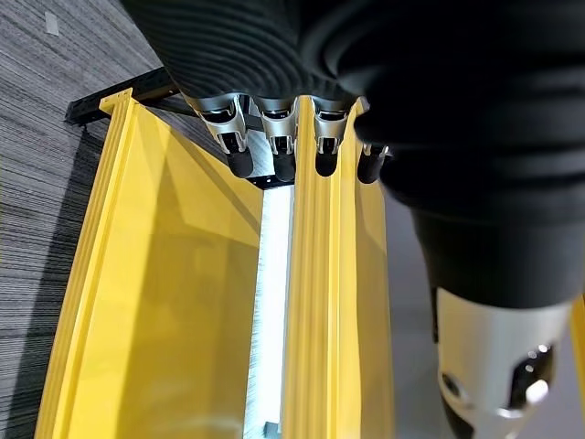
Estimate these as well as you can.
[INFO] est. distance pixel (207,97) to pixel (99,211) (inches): 14.7
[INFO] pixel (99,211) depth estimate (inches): 15.1
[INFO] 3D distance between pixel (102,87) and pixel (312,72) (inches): 27.0
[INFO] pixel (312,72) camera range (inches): 2.9
